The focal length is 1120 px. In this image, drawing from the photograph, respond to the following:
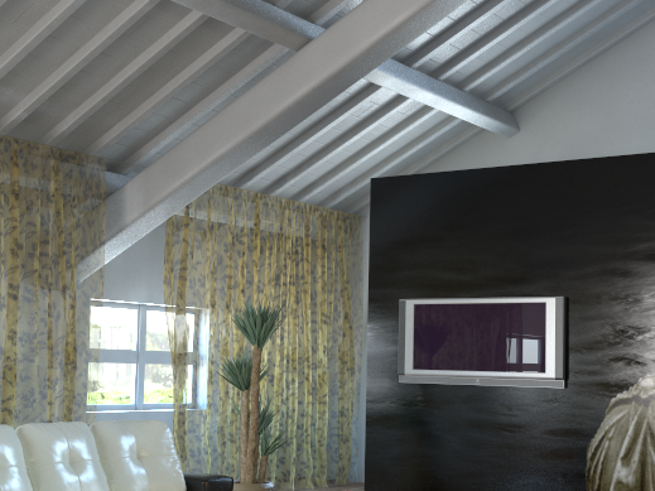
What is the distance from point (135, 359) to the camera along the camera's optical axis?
31.8ft

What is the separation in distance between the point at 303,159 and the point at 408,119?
3.17ft

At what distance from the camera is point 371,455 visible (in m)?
8.69

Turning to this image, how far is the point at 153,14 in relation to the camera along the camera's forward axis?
7.01 metres

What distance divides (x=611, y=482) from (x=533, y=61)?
3708mm

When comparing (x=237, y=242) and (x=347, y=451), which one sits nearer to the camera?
(x=237, y=242)

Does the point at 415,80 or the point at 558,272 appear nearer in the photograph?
the point at 558,272

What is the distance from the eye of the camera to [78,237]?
12.5m

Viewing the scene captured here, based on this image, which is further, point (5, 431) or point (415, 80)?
point (415, 80)

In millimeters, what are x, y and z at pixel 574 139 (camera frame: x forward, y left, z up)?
(9795, -2148, 919)

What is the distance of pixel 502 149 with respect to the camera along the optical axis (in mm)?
10177

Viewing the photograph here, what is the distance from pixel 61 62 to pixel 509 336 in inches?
143

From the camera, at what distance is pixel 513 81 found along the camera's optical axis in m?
9.61

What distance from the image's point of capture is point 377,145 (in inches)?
386

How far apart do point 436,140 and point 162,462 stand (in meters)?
5.36

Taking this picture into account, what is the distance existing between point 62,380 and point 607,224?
6.78 m

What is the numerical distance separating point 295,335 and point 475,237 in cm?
1425

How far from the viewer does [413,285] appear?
863 cm

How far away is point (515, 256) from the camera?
8167 millimetres

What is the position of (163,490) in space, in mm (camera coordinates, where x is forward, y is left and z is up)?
(5645, 834, -1244)

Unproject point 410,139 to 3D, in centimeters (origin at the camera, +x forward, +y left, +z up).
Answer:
(1006, -74, 95)

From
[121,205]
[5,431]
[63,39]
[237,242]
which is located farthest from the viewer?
[237,242]

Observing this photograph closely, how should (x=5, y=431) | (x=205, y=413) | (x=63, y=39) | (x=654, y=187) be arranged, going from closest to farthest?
(x=5, y=431) → (x=63, y=39) → (x=654, y=187) → (x=205, y=413)
